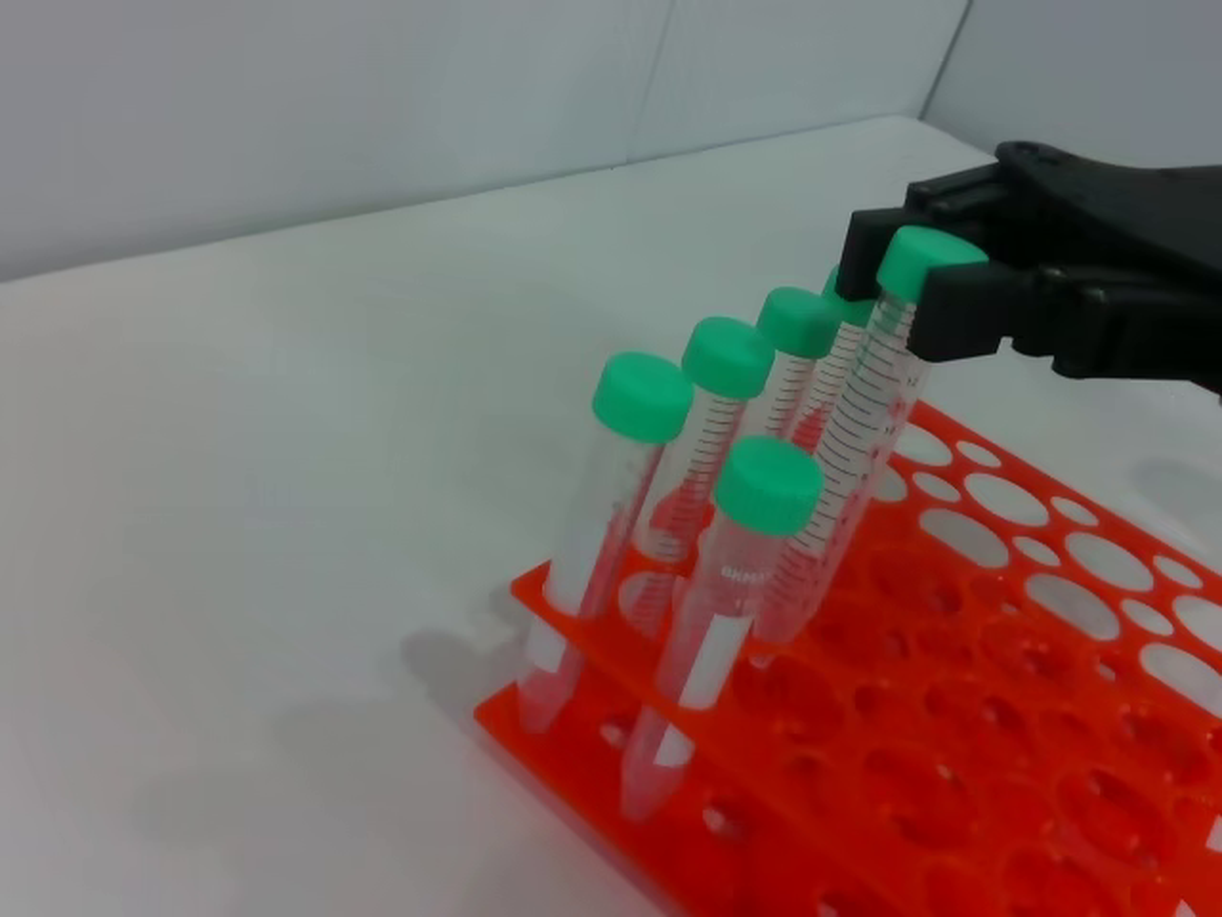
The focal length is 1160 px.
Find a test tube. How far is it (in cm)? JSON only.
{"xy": [642, 396], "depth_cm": 23.2}
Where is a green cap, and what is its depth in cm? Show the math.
Position in the image: (770, 486)
Endpoints: (724, 469), (816, 503)
Size in the image = √((816 − 724)² + (503 − 469)²) = 98 px
True size ≈ 1.8 cm
Distance = focal length × true size / size in the image = 1160 × 1.8 / 98 = 21.3 cm
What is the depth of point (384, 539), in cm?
34.9
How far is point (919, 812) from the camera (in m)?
0.264
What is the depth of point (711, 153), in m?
0.726
